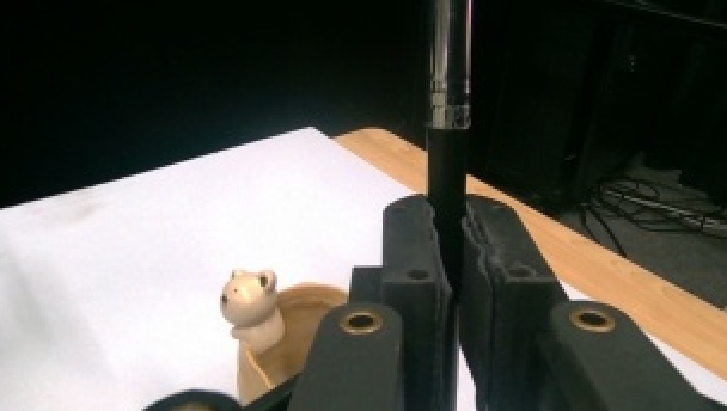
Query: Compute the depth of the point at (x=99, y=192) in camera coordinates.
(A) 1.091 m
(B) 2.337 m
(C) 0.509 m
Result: C
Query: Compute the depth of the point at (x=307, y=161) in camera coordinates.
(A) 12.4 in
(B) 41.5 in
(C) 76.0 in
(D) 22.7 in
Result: D
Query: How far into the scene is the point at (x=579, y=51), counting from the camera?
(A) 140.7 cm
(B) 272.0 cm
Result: A
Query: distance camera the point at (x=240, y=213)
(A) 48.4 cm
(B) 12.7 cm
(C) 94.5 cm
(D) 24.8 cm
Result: A
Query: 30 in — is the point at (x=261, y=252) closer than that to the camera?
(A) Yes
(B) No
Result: A
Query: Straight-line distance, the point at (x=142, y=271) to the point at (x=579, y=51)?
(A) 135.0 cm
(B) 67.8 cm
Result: A
